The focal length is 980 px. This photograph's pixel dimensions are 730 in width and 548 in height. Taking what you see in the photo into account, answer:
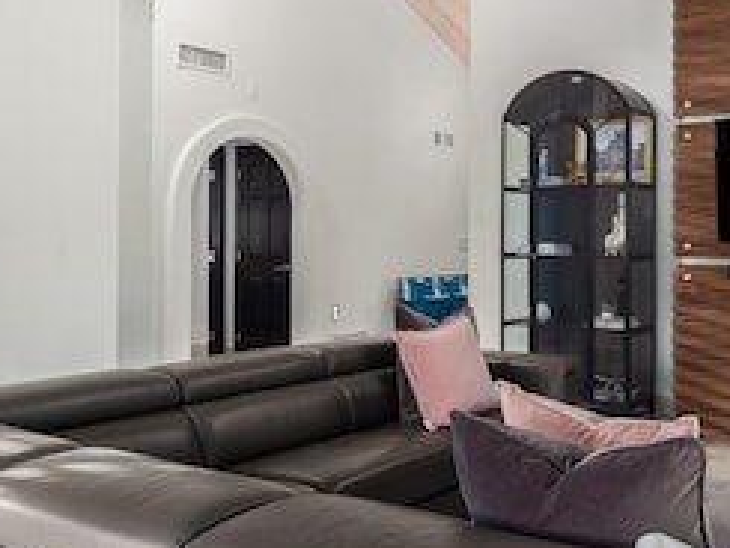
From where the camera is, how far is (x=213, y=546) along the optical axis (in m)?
1.72

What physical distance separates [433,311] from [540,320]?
10.2 feet

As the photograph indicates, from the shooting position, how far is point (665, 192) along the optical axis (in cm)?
608

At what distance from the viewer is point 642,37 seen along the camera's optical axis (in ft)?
20.3

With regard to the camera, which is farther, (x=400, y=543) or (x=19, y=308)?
(x=19, y=308)

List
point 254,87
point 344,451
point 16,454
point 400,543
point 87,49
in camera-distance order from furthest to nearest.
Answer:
1. point 254,87
2. point 87,49
3. point 344,451
4. point 16,454
5. point 400,543

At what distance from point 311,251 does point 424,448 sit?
4974 millimetres

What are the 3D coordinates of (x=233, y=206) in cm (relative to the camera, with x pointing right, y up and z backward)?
(-108, 59, -874)

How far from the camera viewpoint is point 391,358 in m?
4.36

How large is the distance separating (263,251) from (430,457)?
5.25m

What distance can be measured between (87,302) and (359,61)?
466 centimetres

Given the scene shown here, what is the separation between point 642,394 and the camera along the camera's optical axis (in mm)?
5994

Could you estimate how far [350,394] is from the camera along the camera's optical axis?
4.09m

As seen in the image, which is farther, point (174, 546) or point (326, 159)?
point (326, 159)

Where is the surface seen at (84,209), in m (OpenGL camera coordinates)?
(-1.28, 0.31, -4.88)

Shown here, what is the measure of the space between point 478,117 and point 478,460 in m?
5.65

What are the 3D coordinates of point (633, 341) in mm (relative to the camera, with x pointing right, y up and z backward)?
(1677, -418, -5959)

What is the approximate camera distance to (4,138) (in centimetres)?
546

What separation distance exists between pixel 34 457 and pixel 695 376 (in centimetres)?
426

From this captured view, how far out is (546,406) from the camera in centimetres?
223

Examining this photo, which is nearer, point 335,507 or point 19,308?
point 335,507

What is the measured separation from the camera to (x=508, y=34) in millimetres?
6896

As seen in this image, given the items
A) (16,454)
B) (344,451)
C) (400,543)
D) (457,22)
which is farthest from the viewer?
(457,22)
